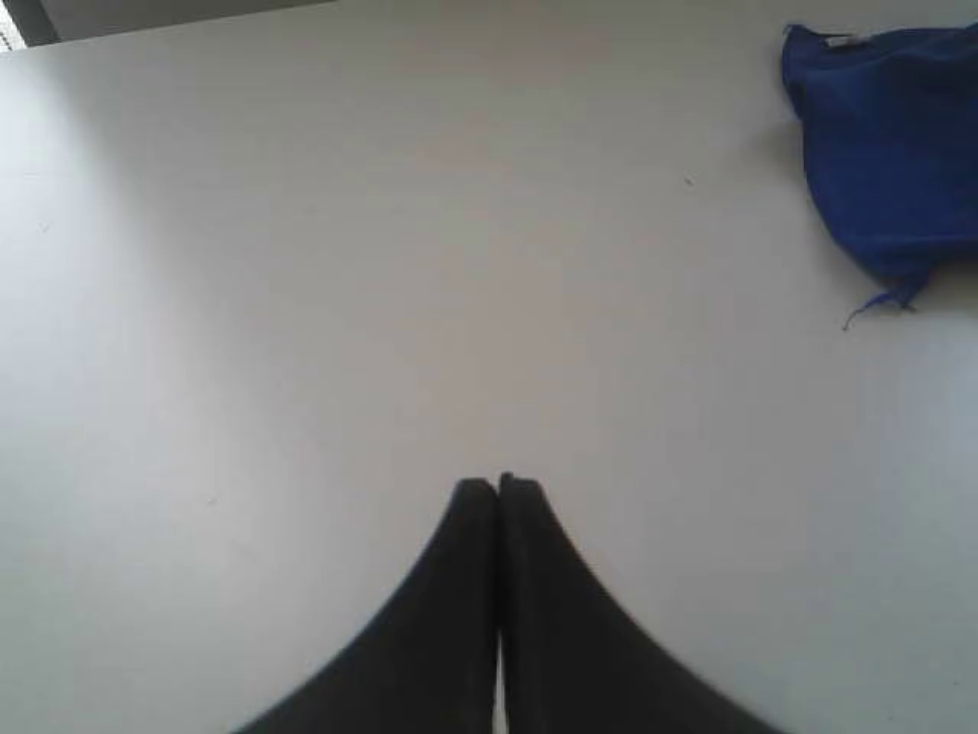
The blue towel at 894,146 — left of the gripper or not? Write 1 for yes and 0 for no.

0

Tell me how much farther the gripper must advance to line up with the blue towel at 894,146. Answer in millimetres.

270 mm

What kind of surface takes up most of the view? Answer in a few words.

A smooth, pale tabletop

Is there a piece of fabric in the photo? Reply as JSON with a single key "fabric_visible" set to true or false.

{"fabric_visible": true}

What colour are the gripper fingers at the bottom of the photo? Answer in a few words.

Black or dark grey

